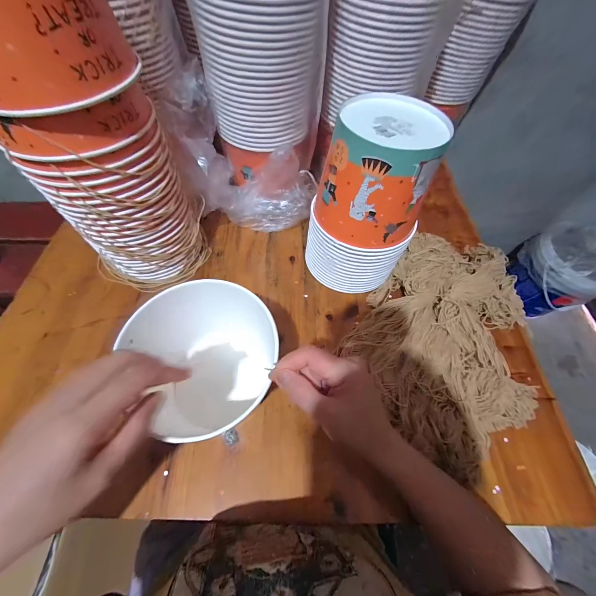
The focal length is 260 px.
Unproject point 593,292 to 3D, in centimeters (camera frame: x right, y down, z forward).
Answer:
(111.0, -1.9, 97.8)

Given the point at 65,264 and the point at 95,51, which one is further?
the point at 65,264

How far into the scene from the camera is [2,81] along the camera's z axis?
0.706 ft

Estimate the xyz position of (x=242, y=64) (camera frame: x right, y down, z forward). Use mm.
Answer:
(-79, -333, 372)

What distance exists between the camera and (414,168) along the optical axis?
28.4cm

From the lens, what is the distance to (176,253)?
1.431ft

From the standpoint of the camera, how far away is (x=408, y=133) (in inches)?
11.92

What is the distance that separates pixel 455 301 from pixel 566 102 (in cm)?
103.8

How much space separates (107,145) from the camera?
0.933 feet

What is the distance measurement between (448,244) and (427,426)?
0.334 metres

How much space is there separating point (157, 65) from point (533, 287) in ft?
4.750

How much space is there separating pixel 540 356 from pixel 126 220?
1600mm

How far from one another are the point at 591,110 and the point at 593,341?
99.3 cm

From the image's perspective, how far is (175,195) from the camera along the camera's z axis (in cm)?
38.6

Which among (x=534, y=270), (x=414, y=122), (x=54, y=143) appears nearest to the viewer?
(x=54, y=143)

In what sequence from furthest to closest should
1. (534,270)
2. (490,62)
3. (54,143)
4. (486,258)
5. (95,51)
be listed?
(534,270) → (490,62) → (486,258) → (54,143) → (95,51)

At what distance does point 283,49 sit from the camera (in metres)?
0.361

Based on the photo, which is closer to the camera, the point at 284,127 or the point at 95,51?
the point at 95,51

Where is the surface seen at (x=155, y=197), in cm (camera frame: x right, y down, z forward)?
(-19.6, -13.8, 35.8)

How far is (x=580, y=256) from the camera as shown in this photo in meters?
0.929

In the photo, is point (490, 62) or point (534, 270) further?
point (534, 270)

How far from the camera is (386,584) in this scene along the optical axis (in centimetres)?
20.2

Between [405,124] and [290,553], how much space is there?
0.465 m
